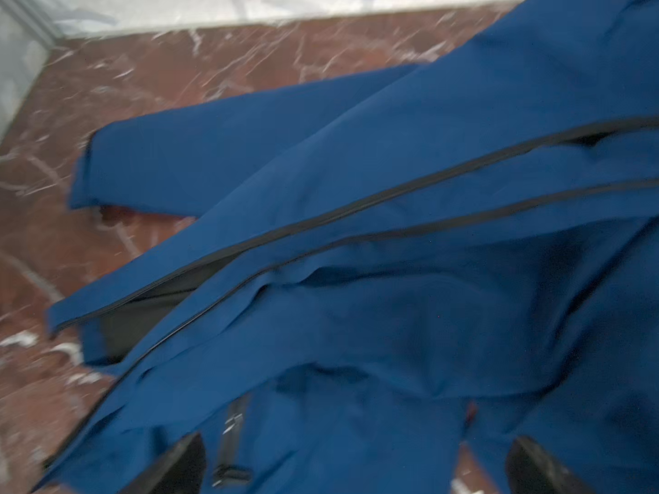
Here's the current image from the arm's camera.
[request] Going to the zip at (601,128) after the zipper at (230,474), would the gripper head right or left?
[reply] Right
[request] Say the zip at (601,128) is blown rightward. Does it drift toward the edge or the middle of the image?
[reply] The edge
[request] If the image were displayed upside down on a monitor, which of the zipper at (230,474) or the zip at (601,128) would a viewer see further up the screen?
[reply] The zipper
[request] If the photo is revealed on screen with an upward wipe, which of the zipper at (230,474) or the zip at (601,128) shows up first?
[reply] The zipper
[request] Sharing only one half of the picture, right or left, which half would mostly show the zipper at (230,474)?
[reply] Left
